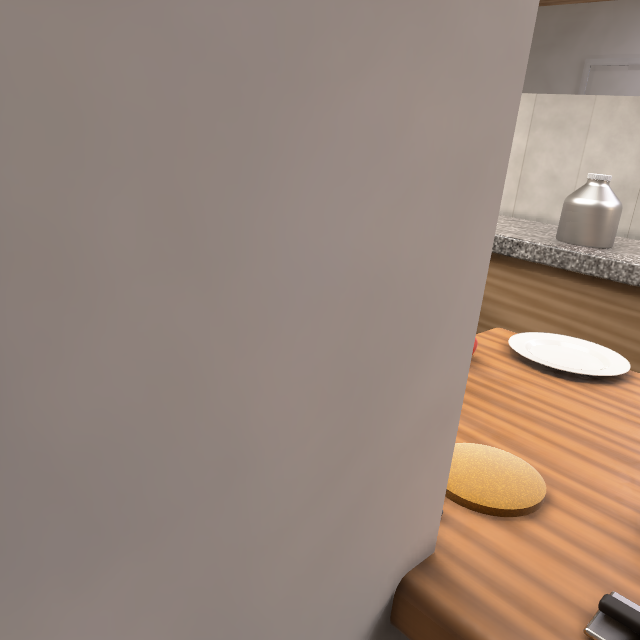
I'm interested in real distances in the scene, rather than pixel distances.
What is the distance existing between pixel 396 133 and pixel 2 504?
32.4 centimetres

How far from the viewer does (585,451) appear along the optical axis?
903 mm

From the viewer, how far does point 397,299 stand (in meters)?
0.45

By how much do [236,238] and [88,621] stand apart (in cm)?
23.8

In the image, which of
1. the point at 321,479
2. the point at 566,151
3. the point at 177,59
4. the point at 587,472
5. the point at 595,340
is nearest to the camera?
the point at 177,59

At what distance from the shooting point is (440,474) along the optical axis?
1.972ft

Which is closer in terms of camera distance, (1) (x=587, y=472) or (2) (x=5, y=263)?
(2) (x=5, y=263)

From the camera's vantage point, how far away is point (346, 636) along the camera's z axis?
55.9 centimetres

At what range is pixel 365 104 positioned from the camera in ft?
1.20

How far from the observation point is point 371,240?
41.0 centimetres

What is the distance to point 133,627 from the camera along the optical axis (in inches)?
14.03

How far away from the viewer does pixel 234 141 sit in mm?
305

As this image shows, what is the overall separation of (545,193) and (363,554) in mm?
2298

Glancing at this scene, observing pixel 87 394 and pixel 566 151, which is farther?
pixel 566 151

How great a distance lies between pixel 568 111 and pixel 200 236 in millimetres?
2468

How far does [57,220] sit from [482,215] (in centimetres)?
36.9

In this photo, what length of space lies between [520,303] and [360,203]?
5.939 feet

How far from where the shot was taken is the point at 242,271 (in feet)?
1.10

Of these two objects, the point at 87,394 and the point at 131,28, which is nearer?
the point at 131,28

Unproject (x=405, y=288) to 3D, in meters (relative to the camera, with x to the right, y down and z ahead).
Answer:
(0.069, -0.025, 0.457)

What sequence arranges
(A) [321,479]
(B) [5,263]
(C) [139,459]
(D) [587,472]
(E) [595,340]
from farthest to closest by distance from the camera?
(E) [595,340], (D) [587,472], (A) [321,479], (C) [139,459], (B) [5,263]

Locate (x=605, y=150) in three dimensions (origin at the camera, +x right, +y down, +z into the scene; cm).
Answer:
(114.8, -68.1, 228.2)

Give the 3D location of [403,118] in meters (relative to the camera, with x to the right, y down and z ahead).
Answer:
(0.058, -0.140, 0.396)
